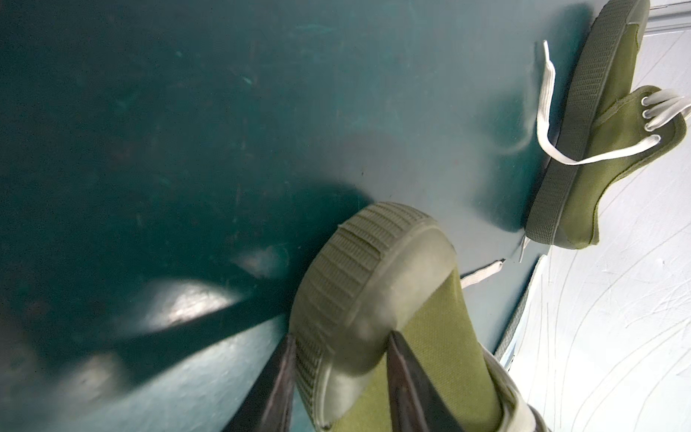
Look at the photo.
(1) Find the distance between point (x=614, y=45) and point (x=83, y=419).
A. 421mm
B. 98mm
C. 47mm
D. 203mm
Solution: A
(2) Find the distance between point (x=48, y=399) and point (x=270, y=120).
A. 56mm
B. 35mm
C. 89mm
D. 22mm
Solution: C
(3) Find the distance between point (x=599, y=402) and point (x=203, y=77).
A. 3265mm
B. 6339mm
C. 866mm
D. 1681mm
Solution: C
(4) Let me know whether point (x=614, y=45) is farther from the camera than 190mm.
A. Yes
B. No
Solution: A
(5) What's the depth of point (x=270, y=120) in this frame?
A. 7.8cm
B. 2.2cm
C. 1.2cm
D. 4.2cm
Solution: A
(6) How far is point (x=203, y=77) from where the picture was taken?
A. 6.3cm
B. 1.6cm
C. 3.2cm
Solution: A
